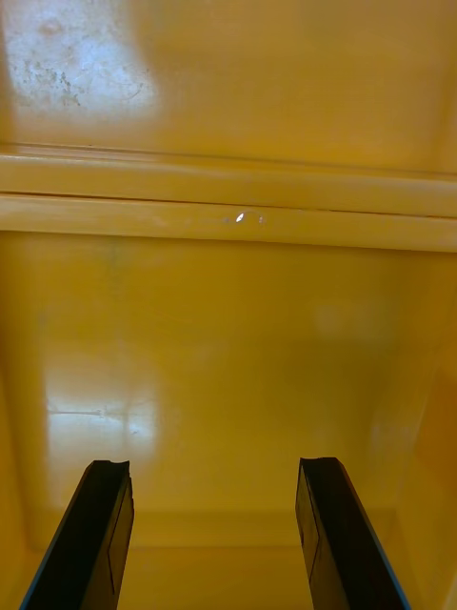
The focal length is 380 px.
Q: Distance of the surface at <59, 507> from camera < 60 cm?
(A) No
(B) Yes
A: (B)
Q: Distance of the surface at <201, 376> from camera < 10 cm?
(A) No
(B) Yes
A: (A)
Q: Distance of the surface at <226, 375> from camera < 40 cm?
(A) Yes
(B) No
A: (A)
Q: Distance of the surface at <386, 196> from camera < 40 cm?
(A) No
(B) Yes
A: (B)
